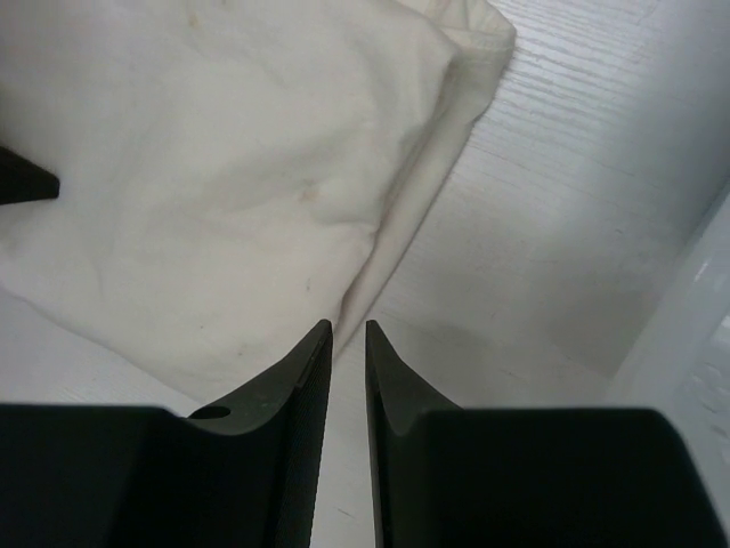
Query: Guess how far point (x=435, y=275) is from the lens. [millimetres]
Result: The camera is 225 mm from point (x=435, y=275).
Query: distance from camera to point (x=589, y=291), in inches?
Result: I'd estimate 8.1 in.
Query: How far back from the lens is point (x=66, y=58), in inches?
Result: Somewhere near 9.5 in.
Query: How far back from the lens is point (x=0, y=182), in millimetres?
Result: Roughly 227 mm.
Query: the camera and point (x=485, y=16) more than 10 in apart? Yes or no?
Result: No.
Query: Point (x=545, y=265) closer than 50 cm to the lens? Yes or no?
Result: Yes.
